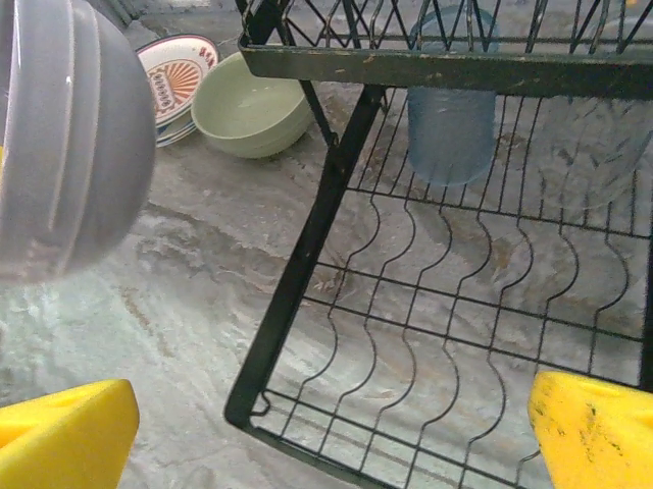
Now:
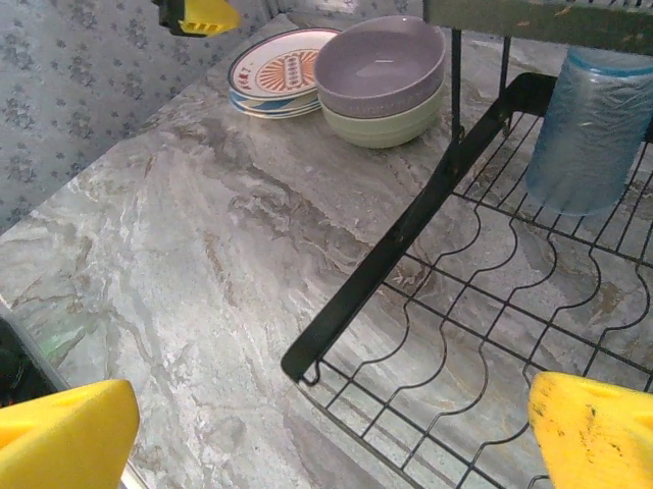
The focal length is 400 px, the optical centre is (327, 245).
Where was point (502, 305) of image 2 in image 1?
[414, 288]
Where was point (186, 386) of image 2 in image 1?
[146, 452]
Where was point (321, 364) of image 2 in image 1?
[267, 393]
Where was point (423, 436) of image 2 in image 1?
[374, 430]
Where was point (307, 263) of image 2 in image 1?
[230, 292]
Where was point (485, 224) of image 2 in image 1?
[384, 210]
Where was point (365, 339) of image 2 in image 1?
[303, 354]
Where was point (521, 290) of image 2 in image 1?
[428, 270]
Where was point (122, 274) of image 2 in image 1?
[46, 356]
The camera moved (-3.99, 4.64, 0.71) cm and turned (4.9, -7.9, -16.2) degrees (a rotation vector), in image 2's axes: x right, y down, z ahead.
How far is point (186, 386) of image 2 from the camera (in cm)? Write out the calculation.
Same point in image 1: (146, 452)
Lens distortion: small
Corrected for the turn = (146, 452) rotated by (-4.9, 7.9, 16.2) degrees = (149, 431)
Shift in y = 431 − 386 = 45 px
Pixels from centre = 431 − 245 = 186 px
Depth = (focal length × move down − pixels from centre × move ahead) ÷ shift = (400 × 4.64 − 186 × 0.71) ÷ 45 = (1856 − 132.06) ÷ 45 = 1723.94 ÷ 45 = 38.3 cm
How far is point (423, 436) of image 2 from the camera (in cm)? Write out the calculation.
Same point in image 1: (374, 430)
Lens distortion: small
Corrected for the turn = (374, 430) rotated by (-4.9, 7.9, 16.2) degrees = (371, 491)
Shift in y = 491 − 436 = 55 px
Pixels from centre = 491 − 245 = 246 px
Depth = (focal length × move down − pixels from centre × move ahead) ÷ shift = (400 × 4.64 − 246 × 0.71) ÷ 55 = (1856 − 174.66) ÷ 55 = 1681.34 ÷ 55 = 30.6 cm
